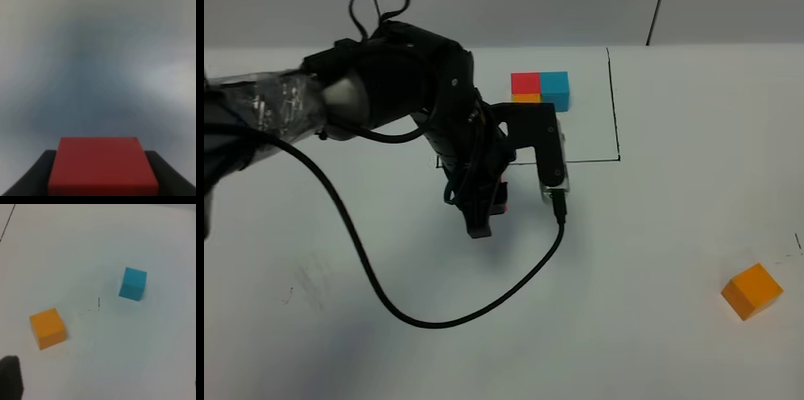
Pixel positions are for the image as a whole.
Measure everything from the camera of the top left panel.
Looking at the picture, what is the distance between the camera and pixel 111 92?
0.189 m

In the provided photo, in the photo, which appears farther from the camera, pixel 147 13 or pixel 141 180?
pixel 147 13

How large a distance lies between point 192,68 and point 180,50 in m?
0.019

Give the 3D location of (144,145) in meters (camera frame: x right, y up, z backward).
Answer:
(0.045, -0.046, -0.200)

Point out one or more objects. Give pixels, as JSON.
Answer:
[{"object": "small matte red cube", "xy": [103, 165]}]

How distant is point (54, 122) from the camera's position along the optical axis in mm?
204

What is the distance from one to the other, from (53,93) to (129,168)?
4.94 inches

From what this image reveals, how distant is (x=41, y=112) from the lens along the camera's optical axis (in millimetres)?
202

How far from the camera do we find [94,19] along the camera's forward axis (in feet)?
0.564

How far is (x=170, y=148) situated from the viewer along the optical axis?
0.198m

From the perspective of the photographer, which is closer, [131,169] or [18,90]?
[131,169]

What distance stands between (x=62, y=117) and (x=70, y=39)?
7.6 cm

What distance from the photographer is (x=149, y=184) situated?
0.082 meters

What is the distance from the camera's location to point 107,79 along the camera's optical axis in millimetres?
185

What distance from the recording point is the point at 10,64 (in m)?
0.192

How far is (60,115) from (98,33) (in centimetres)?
8.7

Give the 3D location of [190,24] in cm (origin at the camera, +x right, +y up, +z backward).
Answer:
(7.5, 6.0, -16.5)

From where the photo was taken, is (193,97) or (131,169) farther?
(193,97)
